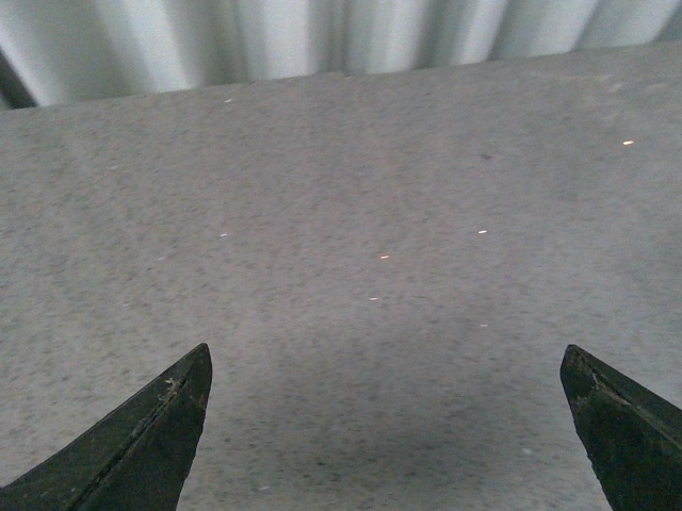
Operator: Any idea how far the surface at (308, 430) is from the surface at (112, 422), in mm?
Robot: 220 mm
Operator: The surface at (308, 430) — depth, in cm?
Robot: 27.4 cm
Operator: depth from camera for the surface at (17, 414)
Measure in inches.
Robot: 10.6 in
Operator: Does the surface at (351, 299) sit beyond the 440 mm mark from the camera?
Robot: no
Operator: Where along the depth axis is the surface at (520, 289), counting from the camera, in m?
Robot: 0.341 m
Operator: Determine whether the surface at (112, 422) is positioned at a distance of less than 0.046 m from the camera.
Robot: no
